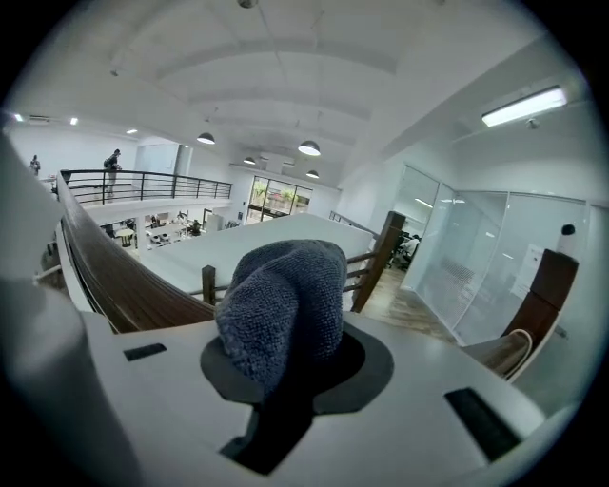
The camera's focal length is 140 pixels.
the point at (x=394, y=319) depth (from camera) ... 1.7 meters
the point at (x=285, y=128) depth (from camera) ... 3.9 meters
the point at (x=182, y=282) depth (from camera) ... 2.0 meters
the point at (x=390, y=152) depth (from camera) ... 1.7 meters
